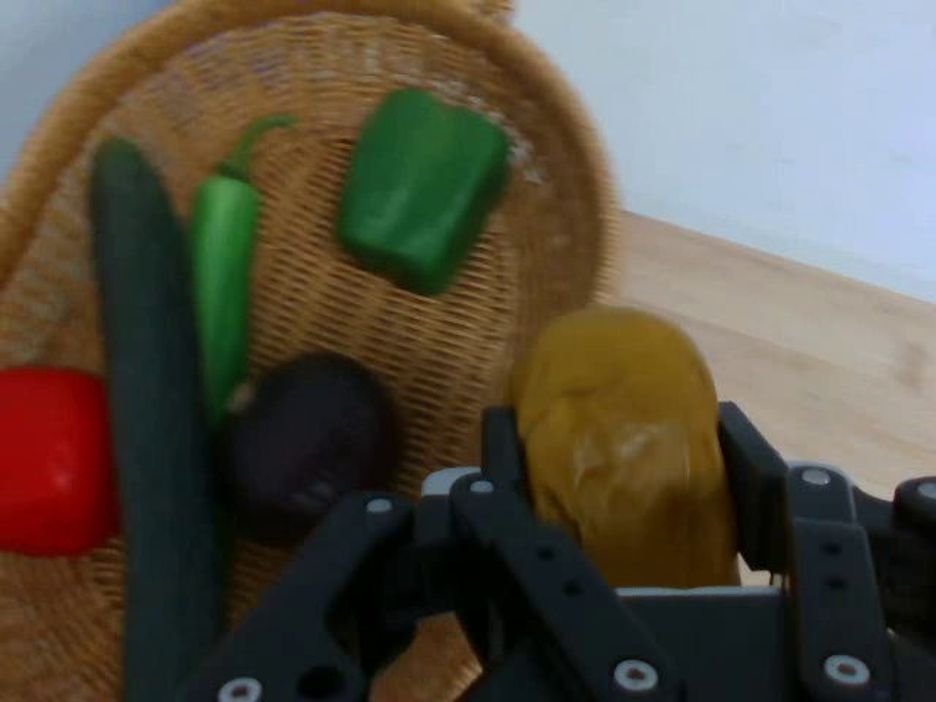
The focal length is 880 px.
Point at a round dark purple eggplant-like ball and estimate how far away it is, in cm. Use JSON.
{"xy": [300, 445], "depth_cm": 33.6}
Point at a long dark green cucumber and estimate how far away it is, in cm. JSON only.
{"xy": [154, 483], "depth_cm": 33.4}
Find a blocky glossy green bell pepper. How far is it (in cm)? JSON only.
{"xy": [421, 185], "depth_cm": 38.9}
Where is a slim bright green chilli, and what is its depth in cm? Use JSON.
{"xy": [223, 287], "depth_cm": 41.1}
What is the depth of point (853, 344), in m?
0.413
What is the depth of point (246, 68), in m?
0.427
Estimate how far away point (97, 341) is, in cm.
42.4
